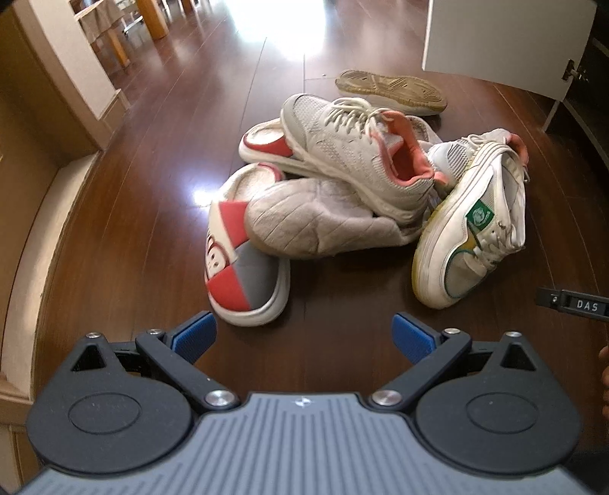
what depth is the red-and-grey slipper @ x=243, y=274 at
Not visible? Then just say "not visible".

The red-and-grey slipper @ x=243, y=274 is at a depth of 0.343 meters.

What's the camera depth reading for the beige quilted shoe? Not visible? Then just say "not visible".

From where the picture was taken, the beige quilted shoe is about 0.303 meters away.

